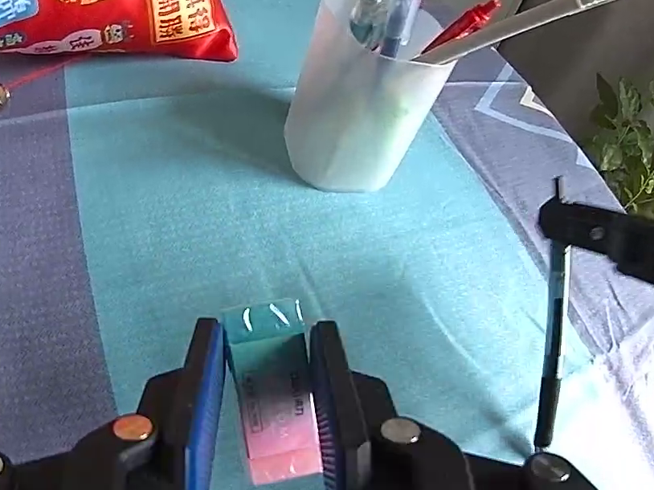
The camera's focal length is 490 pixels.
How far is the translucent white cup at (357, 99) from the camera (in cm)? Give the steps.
Physical size: about 6.8 cm
Edges: (302, 69), (416, 133)
Size in pixels = sqrt((416 - 302)^2 + (133 - 69)^2) = 131 px
Depth = focal length * physical size / size in pixels = 490 * 6.8 / 131 = 25.4 cm
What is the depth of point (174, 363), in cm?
19.9
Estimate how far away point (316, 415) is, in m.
0.110
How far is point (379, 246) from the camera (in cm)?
26.3
